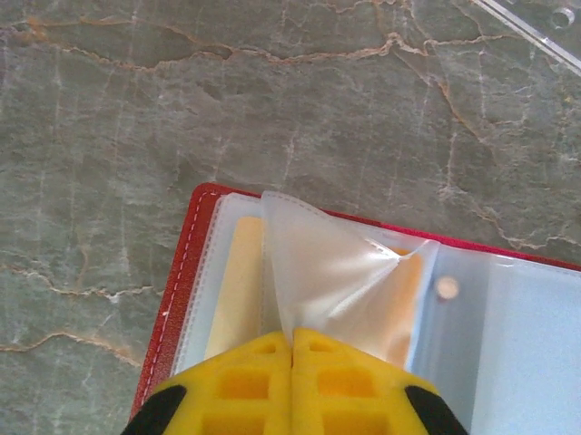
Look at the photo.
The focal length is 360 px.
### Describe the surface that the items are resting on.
They are resting on a grey-green, stone-like surface with brownish veins.

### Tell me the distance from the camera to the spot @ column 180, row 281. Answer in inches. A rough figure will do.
4 inches.

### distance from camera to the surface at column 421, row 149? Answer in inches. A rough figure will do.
The camera is 4 inches from the surface at column 421, row 149.

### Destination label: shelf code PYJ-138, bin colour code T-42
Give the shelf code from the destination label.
The shelf code is PYJ-138.

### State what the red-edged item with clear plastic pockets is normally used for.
It is normally used for holding and protecting cards or papers.

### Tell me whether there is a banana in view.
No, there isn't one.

